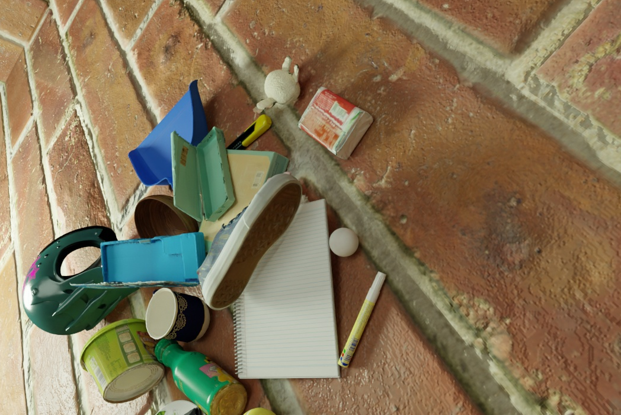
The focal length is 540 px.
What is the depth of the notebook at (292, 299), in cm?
80.5
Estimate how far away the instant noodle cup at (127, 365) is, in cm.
99.5
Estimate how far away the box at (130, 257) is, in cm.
97.5
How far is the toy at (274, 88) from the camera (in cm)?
95.7
